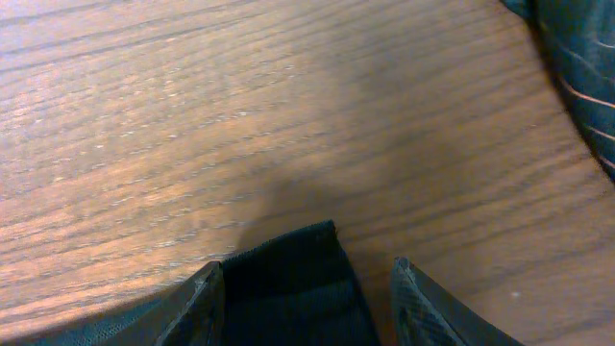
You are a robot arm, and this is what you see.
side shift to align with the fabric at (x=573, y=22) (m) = 0.090 to the right
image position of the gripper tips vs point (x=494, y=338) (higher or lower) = higher
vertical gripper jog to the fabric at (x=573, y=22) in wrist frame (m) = 0.074 up
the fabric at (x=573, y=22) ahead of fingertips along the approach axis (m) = 0.045
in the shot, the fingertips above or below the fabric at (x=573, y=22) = below
